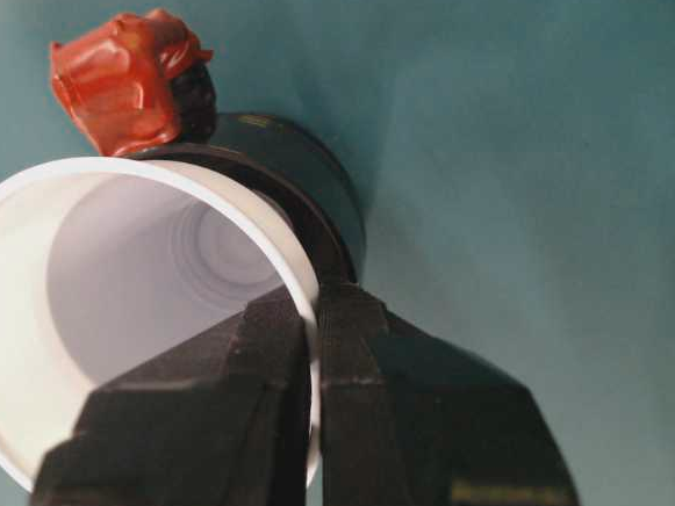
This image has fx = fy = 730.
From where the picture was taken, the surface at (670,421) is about 0.23m away.
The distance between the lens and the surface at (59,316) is 0.15m.
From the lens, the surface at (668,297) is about 0.22m away.
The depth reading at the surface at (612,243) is 0.22m.
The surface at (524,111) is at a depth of 0.21m.
